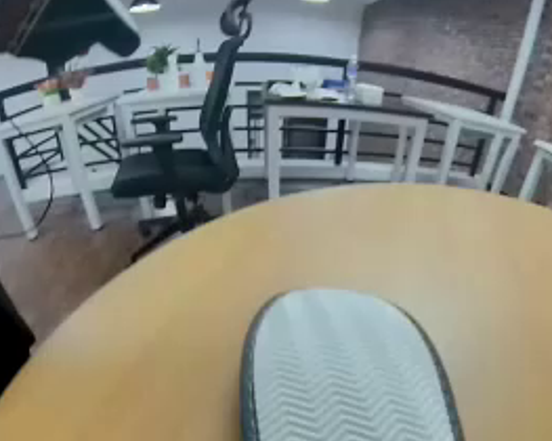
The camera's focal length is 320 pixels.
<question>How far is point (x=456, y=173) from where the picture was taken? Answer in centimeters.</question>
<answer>301.6 cm</answer>
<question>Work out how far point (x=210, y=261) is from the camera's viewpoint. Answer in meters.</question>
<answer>0.338 m</answer>
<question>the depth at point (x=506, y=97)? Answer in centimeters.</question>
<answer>258.3 cm</answer>
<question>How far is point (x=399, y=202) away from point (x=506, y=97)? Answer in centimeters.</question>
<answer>309.8 cm</answer>
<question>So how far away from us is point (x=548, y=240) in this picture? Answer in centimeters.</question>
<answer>37.9 cm</answer>
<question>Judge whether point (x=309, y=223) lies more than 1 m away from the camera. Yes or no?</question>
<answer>No</answer>
